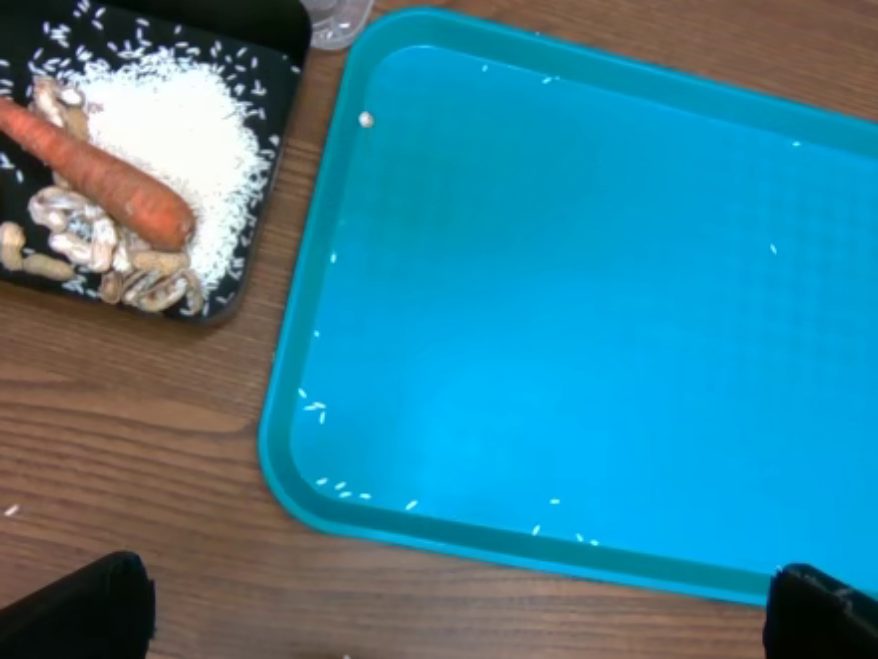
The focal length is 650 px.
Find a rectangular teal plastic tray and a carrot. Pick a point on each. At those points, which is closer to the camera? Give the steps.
Rectangular teal plastic tray: pixel (630, 369), depth ≈ 37.4 cm
Carrot: pixel (134, 198), depth ≈ 31.4 cm
Compare the depths: 31.4 < 37.4
Closer to the camera: carrot
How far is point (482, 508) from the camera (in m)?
0.348
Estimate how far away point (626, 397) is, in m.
0.371
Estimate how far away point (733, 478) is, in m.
0.372
